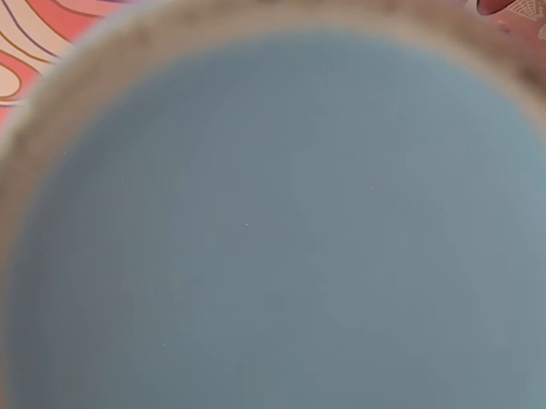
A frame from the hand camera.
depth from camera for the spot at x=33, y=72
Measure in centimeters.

roughly 63.4 centimeters

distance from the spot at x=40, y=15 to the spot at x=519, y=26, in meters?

roughly 0.627 meters

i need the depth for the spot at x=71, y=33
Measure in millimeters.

roughly 632 millimeters

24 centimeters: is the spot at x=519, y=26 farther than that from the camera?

yep

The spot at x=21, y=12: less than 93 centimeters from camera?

yep

